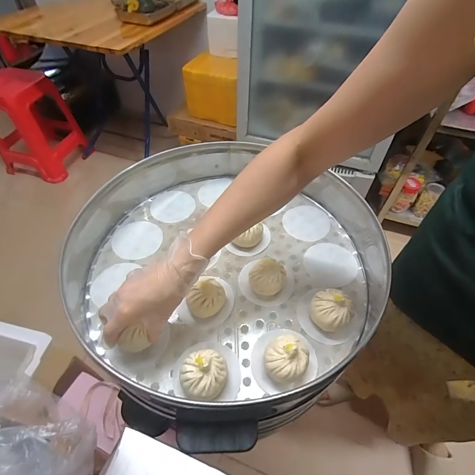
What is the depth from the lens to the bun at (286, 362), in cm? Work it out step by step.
Edges: (286, 334), (286, 383)
Actual size across the view ≈ 6.9 cm
Size in the image = 383 - 334 = 49 px
Focal length ≈ 290 px
Depth = focal length · actual size / size in the image = 290 · 6.9 / 49 = 40.8 cm
